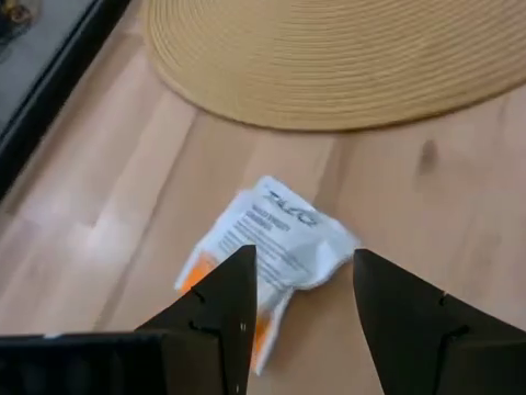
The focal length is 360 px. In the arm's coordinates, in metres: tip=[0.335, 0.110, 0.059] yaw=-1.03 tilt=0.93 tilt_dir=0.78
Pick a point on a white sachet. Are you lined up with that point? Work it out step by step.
White sachet: at (272, 237)
Where the gripper would land if it went straight down: (338, 306)
Gap right in the picture ≈ -0.026 m
Gap up in the picture ≈ 0.032 m
Picture right, in the arm's axes = (cos(yaw), sin(yaw)) = (cos(-1.03), sin(-1.03)) = (0.515, -0.857)
Picture up, in the arm's axes = (-sin(yaw), cos(yaw)) = (0.857, 0.515)
Move = gap right · picture right + gap up · picture up = -0.026 · (0.515, -0.857) + 0.032 · (0.857, 0.515) = (0.014, 0.039) m
New position = tip + move = (0.335, 0.110) + (0.014, 0.039) = (0.349, 0.149) m
Length of the move = √(0.014² + 0.039²) = 0.041 m
Lined up (within 0.02 m)? 0.041 ≥ 0.02, so no
